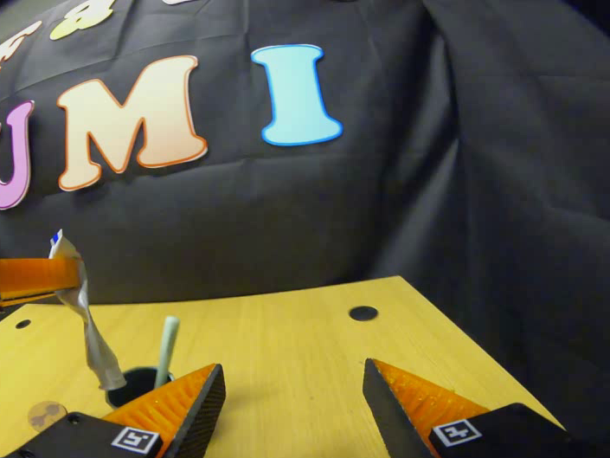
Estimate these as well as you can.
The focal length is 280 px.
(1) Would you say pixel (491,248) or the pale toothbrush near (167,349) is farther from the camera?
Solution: I think pixel (491,248).
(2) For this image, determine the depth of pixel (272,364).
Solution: Around 345 mm.
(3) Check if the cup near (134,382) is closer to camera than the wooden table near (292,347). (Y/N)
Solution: Y.
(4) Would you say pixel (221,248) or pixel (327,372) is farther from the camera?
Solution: Pixel (221,248) sits farther back.
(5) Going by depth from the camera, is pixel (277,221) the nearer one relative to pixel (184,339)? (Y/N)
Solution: N.
